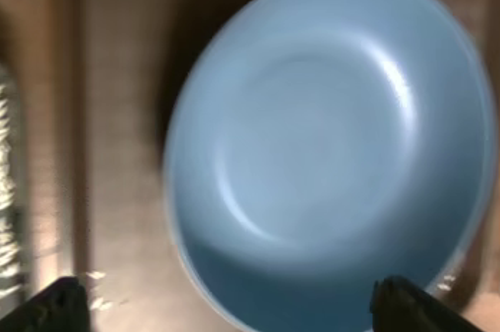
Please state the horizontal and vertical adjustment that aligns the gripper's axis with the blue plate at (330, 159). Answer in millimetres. Right 66mm and down 71mm
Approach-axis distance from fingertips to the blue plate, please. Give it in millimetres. 189mm
